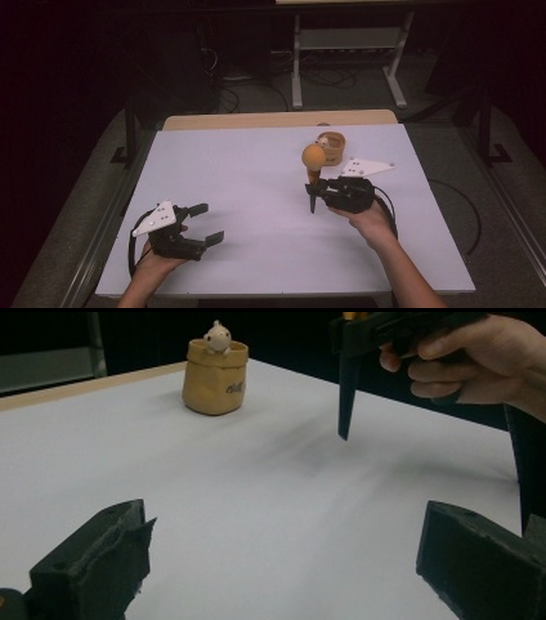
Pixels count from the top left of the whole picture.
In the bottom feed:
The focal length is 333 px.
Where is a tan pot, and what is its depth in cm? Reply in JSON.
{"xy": [215, 377], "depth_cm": 39.3}
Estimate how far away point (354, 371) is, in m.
0.267
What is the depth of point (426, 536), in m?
0.092
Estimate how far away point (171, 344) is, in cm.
157.4
